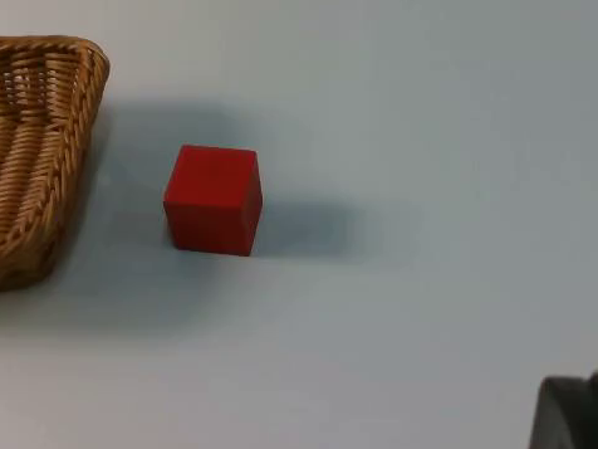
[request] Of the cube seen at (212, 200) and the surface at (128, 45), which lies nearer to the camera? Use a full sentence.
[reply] In the comparison between the cube seen at (212, 200) and the surface at (128, 45), the closer to the camera is the cube seen at (212, 200).
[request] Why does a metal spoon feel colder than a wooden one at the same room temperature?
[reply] Metal conducts heat away from your hand faster than wood does.
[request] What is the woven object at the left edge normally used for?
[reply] It is normally used for holding or carrying things.
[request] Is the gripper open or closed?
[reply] Can't tell from this view
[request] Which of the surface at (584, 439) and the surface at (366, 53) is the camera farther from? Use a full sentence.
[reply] Looking at the surface at (584, 439) and the surface at (366, 53), the one further back is the surface at (366, 53).
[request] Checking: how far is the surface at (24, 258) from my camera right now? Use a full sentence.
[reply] Measured from the camera, the surface at (24, 258) is 17.7 inches away.
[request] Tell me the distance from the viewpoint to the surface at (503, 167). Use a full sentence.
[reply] Measured from the camera, the surface at (503, 167) is 20.5 inches away.
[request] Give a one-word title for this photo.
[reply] Tabletop
